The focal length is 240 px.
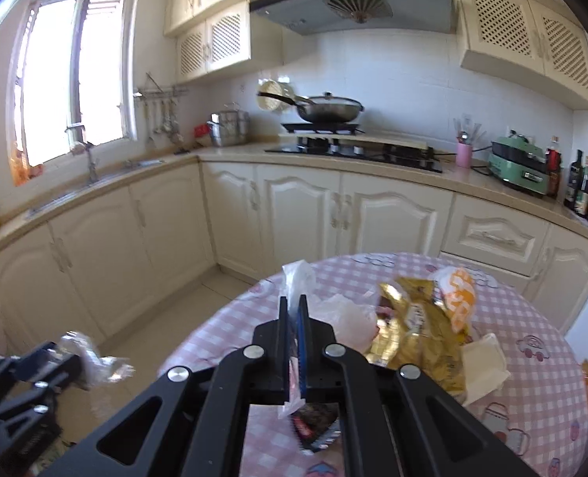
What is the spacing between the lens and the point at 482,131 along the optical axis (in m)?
0.846

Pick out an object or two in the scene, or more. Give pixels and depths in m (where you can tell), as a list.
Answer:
- gold wrapper [417,333]: 0.149 m
- clear plastic bag [299,282]
- orange-and-white packet [458,294]: 0.220 m
- white paper [484,365]

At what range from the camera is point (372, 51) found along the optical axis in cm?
98.5

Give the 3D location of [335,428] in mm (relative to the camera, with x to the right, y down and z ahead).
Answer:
(34, 149, 145)

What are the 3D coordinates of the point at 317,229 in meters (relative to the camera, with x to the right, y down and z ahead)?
(0.098, -0.039, 0.994)

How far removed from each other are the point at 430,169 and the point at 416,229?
0.221m

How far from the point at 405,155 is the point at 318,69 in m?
0.775

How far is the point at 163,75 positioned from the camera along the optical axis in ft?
4.217

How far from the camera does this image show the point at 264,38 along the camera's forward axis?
107.1 centimetres

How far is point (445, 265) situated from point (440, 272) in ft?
0.456

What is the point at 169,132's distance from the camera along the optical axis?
1.502 m

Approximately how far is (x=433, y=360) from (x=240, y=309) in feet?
0.794

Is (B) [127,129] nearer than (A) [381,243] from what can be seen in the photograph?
No

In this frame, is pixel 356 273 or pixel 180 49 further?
pixel 180 49

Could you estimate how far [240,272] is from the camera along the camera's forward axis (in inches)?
55.73

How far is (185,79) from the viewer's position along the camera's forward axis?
4.463 ft

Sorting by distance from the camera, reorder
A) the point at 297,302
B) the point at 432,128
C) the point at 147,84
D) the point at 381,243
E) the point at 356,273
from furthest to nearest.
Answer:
the point at 147,84 > the point at 432,128 > the point at 381,243 > the point at 356,273 > the point at 297,302

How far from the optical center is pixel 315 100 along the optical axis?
968 millimetres
